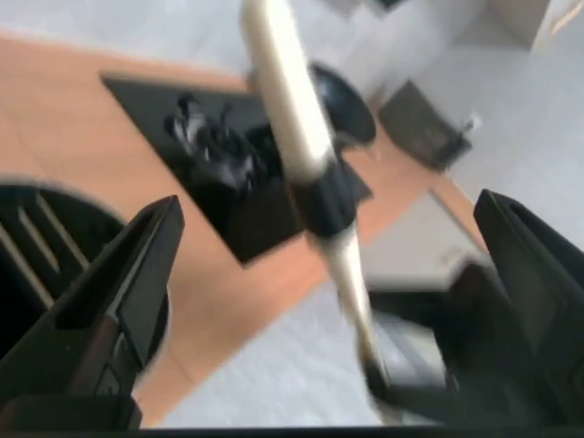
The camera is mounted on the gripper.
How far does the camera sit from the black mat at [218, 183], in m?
That's 0.653 m.
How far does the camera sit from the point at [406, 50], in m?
That's 1.423 m.
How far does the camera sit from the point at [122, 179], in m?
That's 0.587 m.
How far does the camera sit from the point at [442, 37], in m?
That's 1.517 m.
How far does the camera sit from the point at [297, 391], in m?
That's 1.585 m.
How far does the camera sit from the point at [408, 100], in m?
That's 1.493 m.
